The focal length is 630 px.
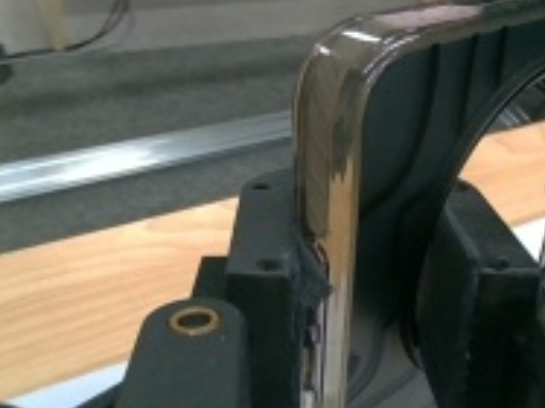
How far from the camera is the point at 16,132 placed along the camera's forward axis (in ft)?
4.440

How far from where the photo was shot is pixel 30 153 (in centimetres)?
132.2

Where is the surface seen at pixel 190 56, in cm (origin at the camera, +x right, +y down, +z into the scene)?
(-20.7, -37.6, 163.3)

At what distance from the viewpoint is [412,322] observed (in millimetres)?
89

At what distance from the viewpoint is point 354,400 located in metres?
0.086

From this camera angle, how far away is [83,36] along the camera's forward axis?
1.600m

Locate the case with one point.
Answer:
[485,141]

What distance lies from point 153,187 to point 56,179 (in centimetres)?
19.0

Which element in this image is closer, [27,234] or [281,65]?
[27,234]

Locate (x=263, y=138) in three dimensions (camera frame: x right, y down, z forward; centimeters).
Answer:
(-1.9, -15.1, 146.7)

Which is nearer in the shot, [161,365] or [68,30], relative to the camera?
[161,365]

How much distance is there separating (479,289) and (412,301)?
0.015 meters

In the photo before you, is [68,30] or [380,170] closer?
[380,170]

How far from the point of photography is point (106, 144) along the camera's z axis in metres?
1.378

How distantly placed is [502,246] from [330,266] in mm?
22

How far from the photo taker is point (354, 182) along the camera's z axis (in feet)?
0.241

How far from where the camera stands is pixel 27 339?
0.348 m

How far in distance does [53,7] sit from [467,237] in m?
1.586
